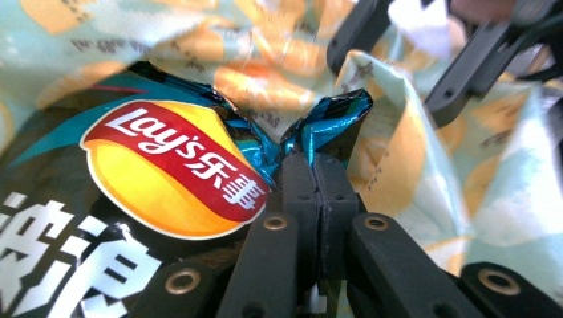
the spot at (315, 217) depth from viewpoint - 0.083 metres.
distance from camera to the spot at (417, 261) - 0.060 metres.
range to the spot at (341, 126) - 0.119 metres.
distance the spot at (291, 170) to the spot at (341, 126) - 0.032 metres.
